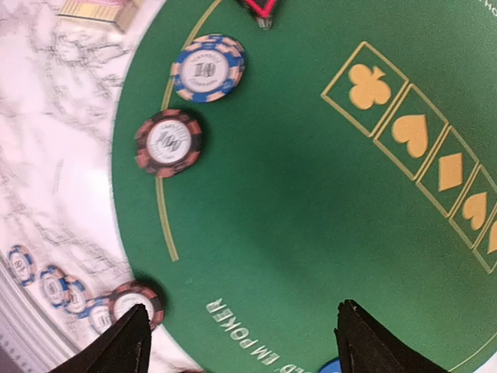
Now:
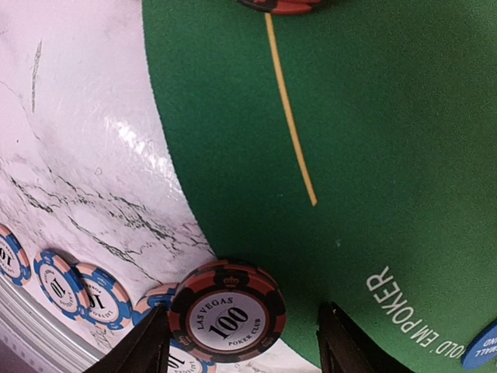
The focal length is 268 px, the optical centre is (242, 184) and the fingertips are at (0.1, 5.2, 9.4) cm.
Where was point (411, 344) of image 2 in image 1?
[252, 359]
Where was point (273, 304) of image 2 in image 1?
[156, 304]
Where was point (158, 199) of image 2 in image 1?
[112, 248]
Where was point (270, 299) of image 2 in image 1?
[154, 301]
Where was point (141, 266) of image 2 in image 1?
[100, 280]
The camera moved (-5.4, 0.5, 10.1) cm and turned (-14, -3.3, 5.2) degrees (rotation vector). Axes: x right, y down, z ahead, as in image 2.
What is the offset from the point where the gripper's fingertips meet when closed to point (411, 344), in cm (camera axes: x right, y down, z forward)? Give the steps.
In image 1: (252, 359)
Lens distortion: too large to triangulate
Depth by eye: about 9.9 cm
Right of the camera: about 8.5 cm
Down from the camera: about 8.0 cm
From the fingertips = (right, down, depth) - fingertips = (8.5, 8.0, 9.9) - (0.1, 5.2, 9.4) = (8.4, 2.8, 0.5) cm
Between the fingers? no
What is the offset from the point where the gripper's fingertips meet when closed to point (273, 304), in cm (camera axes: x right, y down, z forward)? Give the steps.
In image 1: (156, 304)
Lens distortion: too large to triangulate
Depth by eye: about 8.1 cm
Right of the camera: about 1.0 cm
Down from the camera: about 3.9 cm
From the fingertips = (right, down, depth) - fingertips = (1.0, 3.9, 8.1) - (0.1, 5.2, 9.4) = (0.9, -1.3, -1.3) cm
Between the fingers? maybe
